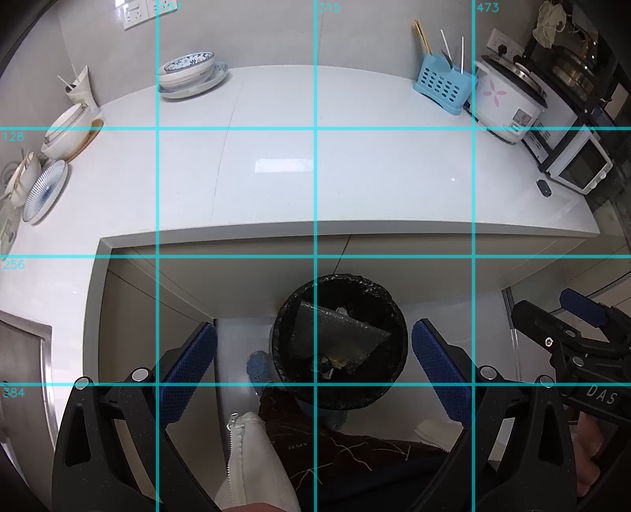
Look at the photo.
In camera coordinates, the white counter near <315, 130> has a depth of 15.4 inches.
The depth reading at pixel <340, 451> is 8.9 inches.
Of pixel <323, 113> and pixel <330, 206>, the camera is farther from pixel <323, 113>.
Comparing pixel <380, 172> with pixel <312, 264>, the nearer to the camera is pixel <380, 172>.
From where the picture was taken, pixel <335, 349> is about 23.6 inches away.
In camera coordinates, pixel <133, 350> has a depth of 14.6 inches.
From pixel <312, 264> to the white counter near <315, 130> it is 10.3 inches.
